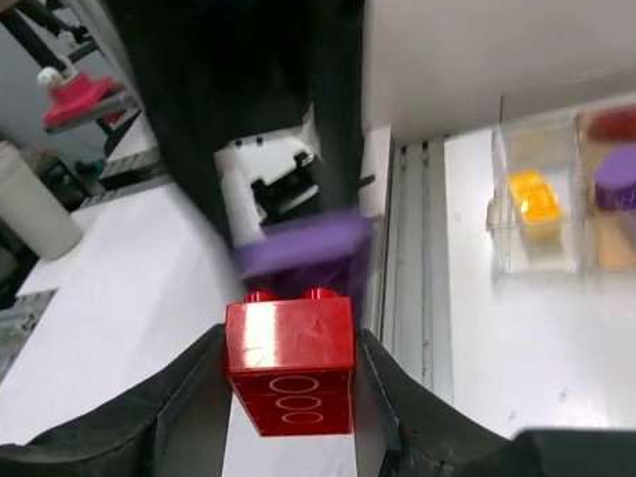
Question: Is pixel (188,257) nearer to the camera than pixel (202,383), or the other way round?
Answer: pixel (202,383)

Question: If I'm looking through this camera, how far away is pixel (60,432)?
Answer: about 7.6 centimeters

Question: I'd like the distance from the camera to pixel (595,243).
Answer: about 45.9 centimeters

